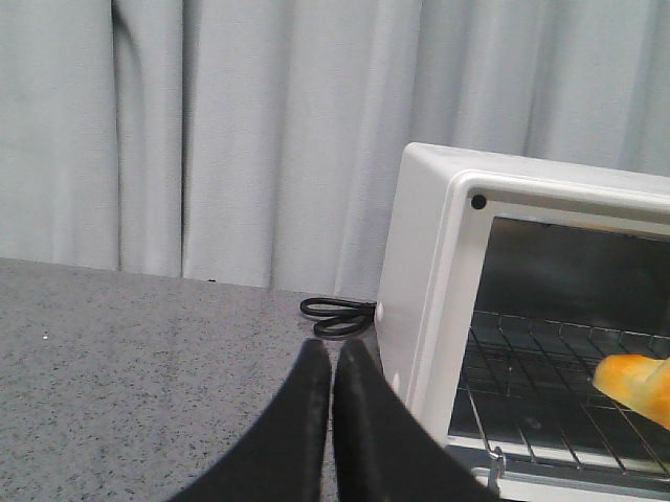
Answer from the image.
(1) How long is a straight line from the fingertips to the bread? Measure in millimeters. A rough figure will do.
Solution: The fingertips are 260 mm from the bread.
